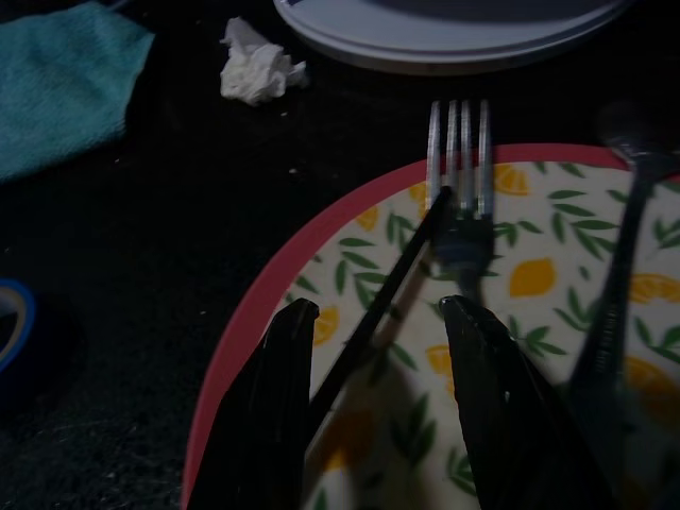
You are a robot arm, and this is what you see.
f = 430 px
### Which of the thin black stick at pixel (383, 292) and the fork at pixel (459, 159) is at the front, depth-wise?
The nearer one is the thin black stick.

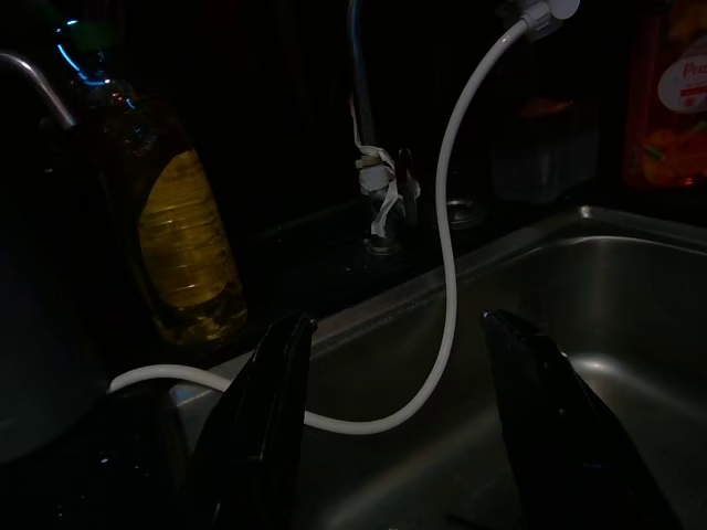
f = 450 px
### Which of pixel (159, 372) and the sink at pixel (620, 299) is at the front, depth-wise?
The nearer one is pixel (159, 372).

